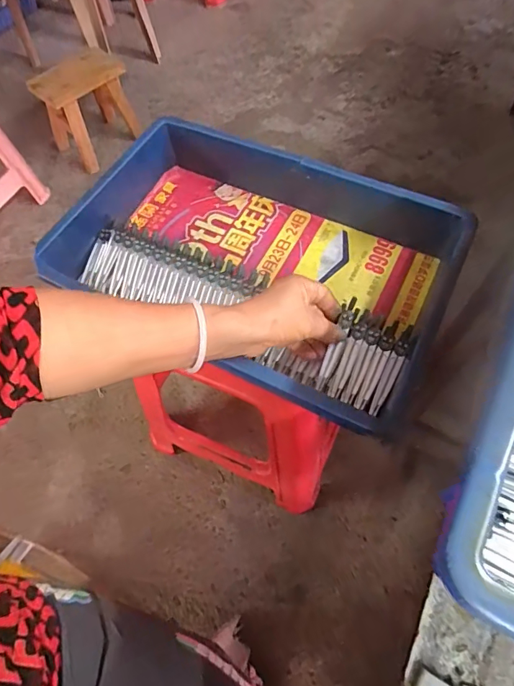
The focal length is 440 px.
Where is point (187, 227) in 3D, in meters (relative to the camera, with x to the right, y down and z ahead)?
(-0.094, -0.155, 0.588)

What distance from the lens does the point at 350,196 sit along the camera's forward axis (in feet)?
1.79

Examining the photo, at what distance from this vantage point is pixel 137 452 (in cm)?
91.5

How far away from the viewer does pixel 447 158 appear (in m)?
1.37

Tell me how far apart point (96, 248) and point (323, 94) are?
3.934 feet

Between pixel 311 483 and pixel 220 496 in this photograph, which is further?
pixel 220 496

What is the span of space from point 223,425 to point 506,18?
1.85 metres

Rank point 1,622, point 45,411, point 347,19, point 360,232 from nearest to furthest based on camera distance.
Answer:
point 1,622 < point 360,232 < point 45,411 < point 347,19

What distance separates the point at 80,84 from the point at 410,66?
1096 millimetres

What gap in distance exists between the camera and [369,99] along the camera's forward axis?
1.44 meters

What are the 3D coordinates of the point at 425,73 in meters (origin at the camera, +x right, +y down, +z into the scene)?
(0.570, -0.910, 1.481)

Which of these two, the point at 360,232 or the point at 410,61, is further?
the point at 410,61

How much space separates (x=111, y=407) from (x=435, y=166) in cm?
116.3

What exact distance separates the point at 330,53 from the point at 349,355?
1.58 metres

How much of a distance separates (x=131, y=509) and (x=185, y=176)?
2.069 feet

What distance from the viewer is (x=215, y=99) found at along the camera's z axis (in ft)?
4.80

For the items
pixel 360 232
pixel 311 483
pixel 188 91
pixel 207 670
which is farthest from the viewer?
pixel 188 91

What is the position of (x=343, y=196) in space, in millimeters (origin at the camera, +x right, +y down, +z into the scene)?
(109, -184, 550)

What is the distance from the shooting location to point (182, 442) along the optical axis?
783 mm

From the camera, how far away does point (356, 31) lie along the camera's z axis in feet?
5.37

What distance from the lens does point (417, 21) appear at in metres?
1.68

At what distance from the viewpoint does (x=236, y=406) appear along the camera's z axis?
969 mm

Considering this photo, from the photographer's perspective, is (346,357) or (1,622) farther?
(346,357)
